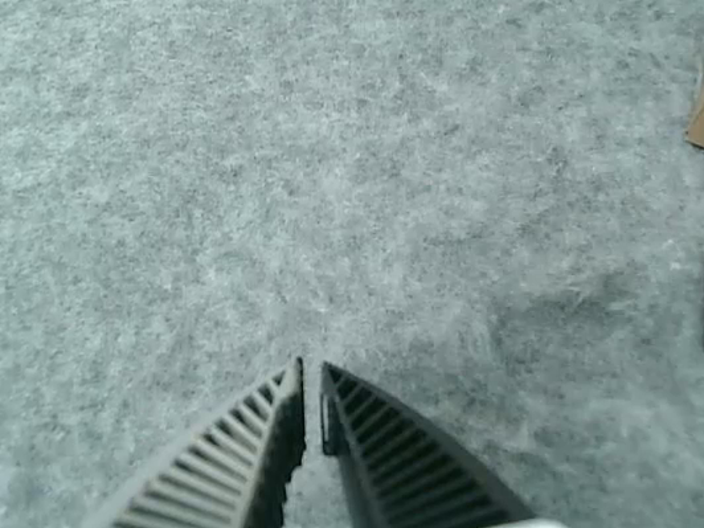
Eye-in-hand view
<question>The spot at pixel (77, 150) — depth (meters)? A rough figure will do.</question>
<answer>Estimated at 0.23 meters.</answer>
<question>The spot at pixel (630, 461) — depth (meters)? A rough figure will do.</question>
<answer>Estimated at 0.16 meters.</answer>
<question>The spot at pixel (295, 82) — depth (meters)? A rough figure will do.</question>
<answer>Estimated at 0.23 meters.</answer>
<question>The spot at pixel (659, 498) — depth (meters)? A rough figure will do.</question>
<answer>Estimated at 0.15 meters.</answer>
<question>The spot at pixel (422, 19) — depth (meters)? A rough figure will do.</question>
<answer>Estimated at 0.24 meters.</answer>
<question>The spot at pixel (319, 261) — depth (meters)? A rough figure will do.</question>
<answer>Estimated at 0.20 meters.</answer>
